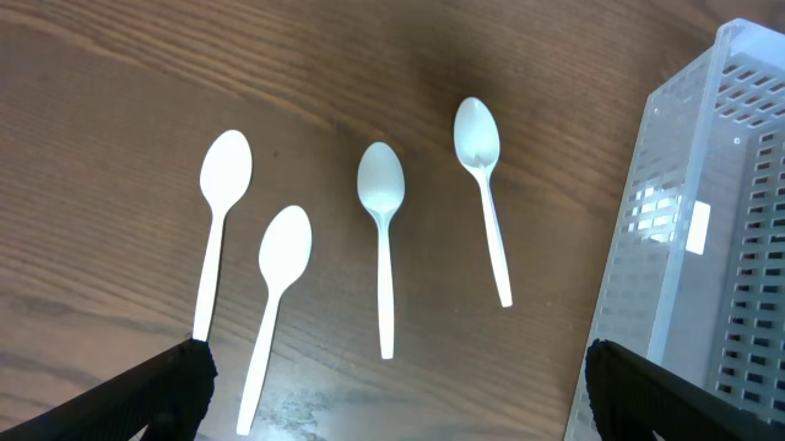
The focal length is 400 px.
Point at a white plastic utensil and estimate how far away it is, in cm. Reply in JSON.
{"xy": [475, 132], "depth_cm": 32.2}
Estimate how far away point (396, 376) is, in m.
0.300
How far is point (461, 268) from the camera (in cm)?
31.6
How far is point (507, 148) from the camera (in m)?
0.335
